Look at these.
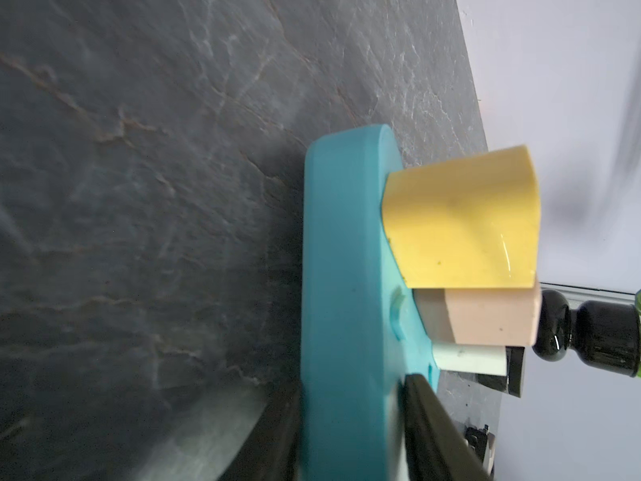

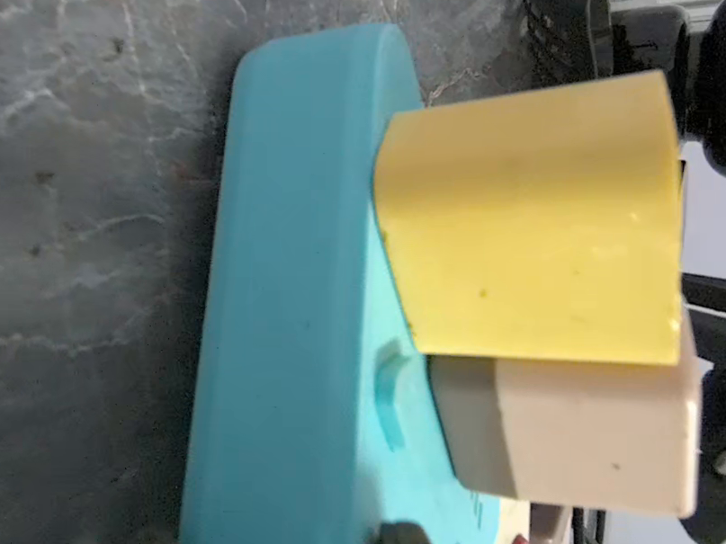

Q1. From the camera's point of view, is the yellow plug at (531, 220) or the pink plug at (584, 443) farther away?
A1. The more distant is the pink plug.

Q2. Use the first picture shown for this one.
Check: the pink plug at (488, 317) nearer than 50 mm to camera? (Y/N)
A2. N

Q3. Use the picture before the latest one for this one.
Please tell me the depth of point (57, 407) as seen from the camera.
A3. Somewhere near 69 mm.

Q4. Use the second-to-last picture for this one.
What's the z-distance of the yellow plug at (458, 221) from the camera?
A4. Approximately 70 mm.

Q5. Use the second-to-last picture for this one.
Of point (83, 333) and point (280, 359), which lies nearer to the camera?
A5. Closer: point (83, 333)

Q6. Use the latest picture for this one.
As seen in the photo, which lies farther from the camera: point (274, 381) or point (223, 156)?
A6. Point (223, 156) is further.

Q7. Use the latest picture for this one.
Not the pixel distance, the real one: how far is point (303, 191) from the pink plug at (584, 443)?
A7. About 67 mm apart.

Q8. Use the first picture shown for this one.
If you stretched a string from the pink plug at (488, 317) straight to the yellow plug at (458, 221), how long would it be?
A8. 48 mm

